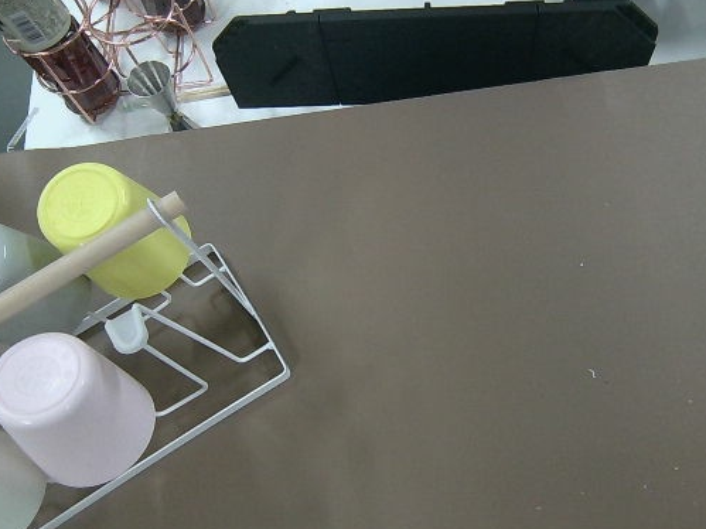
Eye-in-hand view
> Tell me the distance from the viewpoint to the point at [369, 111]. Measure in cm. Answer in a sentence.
I'd say 58.3 centimetres.
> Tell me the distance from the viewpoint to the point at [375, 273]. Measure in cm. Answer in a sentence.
I'd say 52.4 centimetres.
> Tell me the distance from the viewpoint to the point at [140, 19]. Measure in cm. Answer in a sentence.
I'd say 75.9 centimetres.
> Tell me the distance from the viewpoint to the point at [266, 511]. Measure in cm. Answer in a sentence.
I'd say 46.6 centimetres.
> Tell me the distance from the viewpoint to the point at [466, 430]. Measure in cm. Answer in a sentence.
I'd say 46.7 centimetres.
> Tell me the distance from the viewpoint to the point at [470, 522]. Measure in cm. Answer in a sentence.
I'd say 44.3 centimetres.
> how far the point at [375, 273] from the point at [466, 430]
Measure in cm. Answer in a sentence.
The distance is about 14.1 centimetres.
